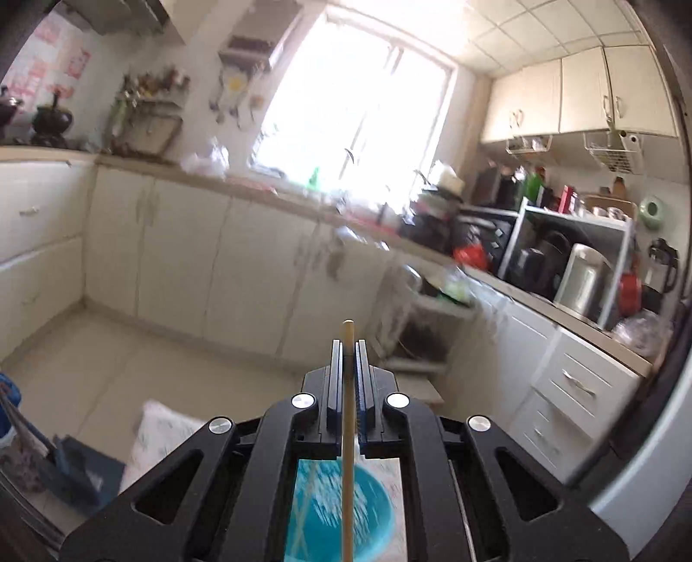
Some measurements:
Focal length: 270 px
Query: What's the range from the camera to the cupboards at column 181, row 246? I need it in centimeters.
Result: 96.0 cm
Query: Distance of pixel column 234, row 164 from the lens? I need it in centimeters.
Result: 137.2 cm
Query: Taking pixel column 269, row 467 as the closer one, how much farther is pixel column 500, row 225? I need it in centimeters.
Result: 119.4 cm
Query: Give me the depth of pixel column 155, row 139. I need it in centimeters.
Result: 108.6 cm
